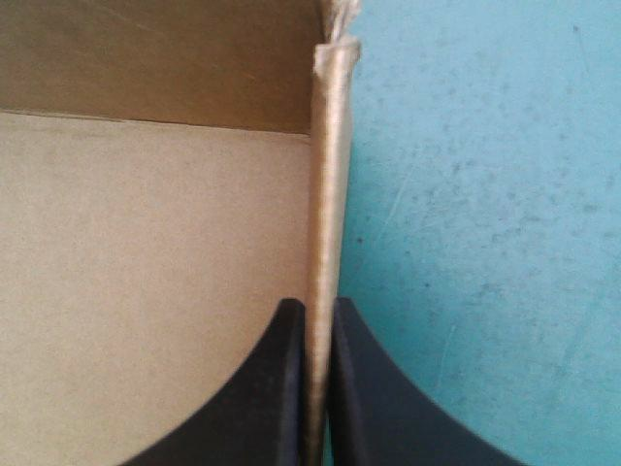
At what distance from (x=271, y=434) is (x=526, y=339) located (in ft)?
0.440

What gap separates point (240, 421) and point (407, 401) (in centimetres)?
2.6

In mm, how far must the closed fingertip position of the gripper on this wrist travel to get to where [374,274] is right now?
62

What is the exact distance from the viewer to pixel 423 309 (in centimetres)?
17.7

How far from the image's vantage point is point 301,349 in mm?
95

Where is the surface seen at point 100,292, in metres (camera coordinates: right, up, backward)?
(-0.081, -0.032, -0.188)

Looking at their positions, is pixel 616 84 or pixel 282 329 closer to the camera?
pixel 282 329

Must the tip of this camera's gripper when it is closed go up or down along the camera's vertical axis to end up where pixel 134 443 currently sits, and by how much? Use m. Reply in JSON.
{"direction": "down", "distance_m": 0.059}

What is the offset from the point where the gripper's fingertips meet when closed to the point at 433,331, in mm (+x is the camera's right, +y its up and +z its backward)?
(44, -12, -54)

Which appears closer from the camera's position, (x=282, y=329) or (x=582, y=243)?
(x=282, y=329)

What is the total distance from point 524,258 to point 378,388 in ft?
0.371

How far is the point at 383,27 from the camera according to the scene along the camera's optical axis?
0.181 metres

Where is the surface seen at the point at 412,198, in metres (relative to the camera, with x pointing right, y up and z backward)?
(0.038, 0.004, -0.178)

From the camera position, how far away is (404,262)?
0.178 m

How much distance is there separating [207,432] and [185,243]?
121mm

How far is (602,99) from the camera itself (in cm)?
16.9

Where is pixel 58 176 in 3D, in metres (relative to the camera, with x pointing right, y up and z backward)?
(-0.097, 0.013, -0.187)

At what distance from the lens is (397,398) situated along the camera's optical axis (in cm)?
7.7

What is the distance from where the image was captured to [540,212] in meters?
0.171

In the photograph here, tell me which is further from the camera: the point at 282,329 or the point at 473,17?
the point at 473,17

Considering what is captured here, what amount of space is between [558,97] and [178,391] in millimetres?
177

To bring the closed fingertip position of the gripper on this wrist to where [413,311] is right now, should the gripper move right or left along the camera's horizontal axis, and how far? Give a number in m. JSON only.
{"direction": "right", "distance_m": 0.037}

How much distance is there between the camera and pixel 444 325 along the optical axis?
0.576ft

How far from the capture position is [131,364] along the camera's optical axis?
0.188m
